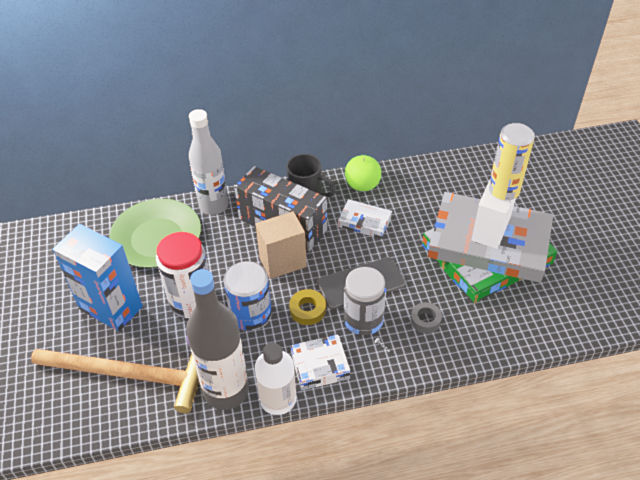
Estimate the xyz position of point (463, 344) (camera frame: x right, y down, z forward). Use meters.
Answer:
(0.247, 0.180, 1.295)

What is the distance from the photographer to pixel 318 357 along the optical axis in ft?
4.10

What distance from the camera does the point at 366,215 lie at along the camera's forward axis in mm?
1466

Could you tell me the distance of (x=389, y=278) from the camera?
4.529ft

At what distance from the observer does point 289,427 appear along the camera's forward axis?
2120 mm

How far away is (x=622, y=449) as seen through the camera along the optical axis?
2.06 metres

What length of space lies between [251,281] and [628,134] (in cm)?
92.5

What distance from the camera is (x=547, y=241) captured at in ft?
4.43

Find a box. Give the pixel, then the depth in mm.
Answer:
(491, 219), 1295 mm

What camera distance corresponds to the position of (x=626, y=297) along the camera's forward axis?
1.35 m

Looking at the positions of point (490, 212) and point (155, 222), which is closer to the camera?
point (490, 212)

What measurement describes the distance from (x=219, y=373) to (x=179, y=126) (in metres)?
0.75

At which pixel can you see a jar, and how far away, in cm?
(179, 268), 123.1 cm

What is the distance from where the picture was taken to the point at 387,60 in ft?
5.53

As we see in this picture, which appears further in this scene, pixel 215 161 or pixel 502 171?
pixel 215 161

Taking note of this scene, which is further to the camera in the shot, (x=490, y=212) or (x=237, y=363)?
(x=490, y=212)

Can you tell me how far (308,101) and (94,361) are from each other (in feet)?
2.57

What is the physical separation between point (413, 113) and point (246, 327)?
776 millimetres

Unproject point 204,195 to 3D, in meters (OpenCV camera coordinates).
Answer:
(-0.225, -0.087, 1.461)
